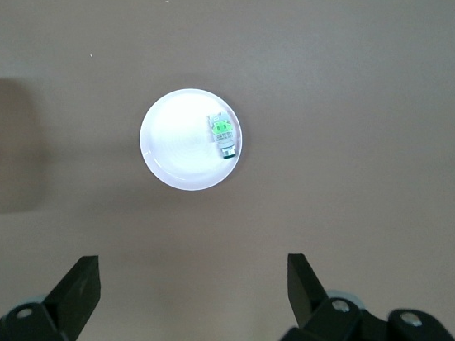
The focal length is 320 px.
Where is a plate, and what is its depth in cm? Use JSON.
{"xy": [181, 151], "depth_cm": 59.2}
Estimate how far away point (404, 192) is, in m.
0.595
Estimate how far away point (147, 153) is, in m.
0.583
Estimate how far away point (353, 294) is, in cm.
62.4
